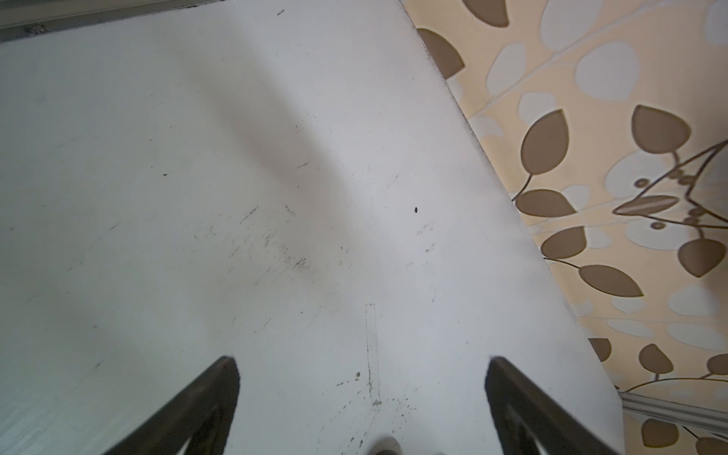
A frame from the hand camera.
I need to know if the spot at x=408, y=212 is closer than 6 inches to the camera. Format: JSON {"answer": false}
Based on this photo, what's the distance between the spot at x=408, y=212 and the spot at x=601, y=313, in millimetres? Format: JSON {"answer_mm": 622}
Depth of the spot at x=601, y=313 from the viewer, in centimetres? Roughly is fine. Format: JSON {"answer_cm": 60}
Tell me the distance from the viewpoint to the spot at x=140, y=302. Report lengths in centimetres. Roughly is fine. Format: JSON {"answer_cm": 15}
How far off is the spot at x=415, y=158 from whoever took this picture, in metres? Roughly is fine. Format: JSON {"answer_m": 0.35}
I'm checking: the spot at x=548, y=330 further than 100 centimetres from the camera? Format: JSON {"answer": false}
